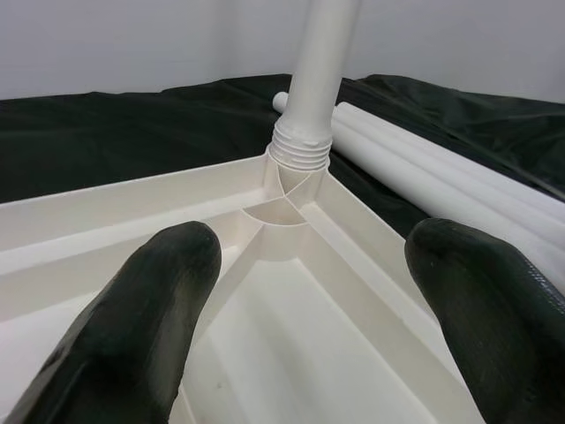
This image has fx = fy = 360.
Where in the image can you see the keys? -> Not in the image.
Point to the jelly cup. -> Not in this picture.
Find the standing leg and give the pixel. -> x=318, y=71
